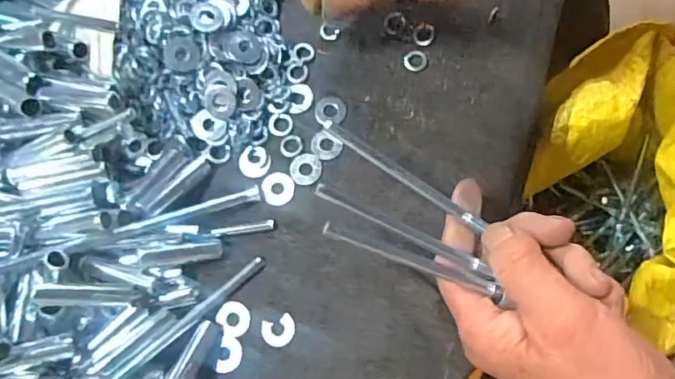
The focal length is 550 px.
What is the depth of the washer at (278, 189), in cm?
31.5
